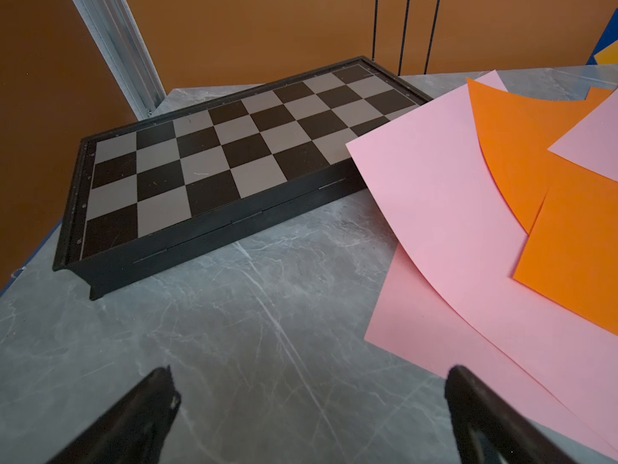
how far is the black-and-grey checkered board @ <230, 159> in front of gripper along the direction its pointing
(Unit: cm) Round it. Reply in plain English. The along-axis distance from the fingertips to the black-and-grey checkered board @ <230, 159> works out to 16 cm.
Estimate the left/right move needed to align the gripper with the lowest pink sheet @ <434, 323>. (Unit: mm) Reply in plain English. The horizontal offset in the image from the tool tip to the lowest pink sheet @ <434, 323> is 74 mm to the right.
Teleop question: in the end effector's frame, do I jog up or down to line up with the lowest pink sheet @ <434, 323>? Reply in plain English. To aim directly at the lowest pink sheet @ <434, 323>, the end effector must shift, in its own frame, down.
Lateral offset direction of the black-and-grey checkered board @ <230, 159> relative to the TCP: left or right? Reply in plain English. The lateral correction needed for the black-and-grey checkered board @ <230, 159> is to the left.
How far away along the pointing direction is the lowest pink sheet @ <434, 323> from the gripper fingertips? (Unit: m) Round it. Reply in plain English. Projected onto the approach axis, the distance from the fingertips to the lowest pink sheet @ <434, 323> comes to 0.06 m.
